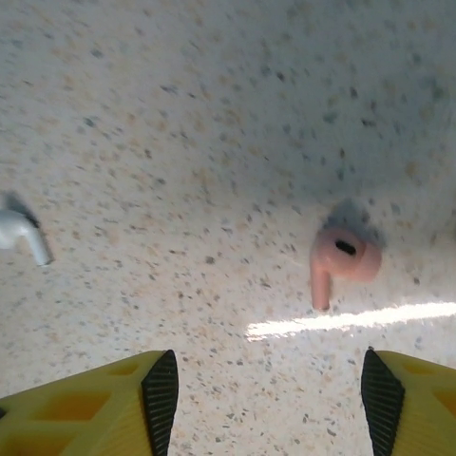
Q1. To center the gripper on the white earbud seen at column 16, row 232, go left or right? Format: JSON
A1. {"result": "left"}

